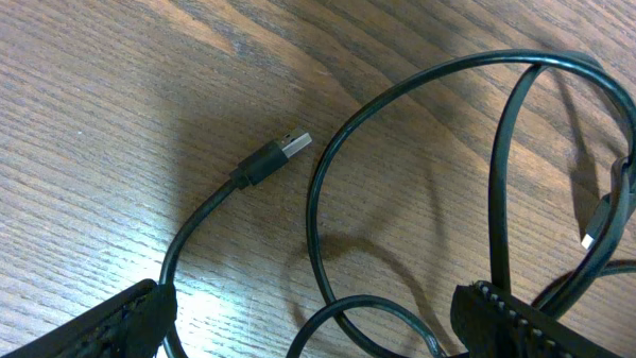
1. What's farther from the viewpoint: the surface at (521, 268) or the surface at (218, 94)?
the surface at (521, 268)
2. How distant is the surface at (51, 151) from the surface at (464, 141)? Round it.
18 cm
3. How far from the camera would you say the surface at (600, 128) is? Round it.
18 cm
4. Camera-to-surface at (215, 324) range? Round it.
15 cm
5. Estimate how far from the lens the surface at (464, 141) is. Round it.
16 cm
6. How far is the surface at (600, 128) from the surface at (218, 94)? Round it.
19 cm
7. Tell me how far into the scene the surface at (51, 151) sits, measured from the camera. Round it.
13 cm
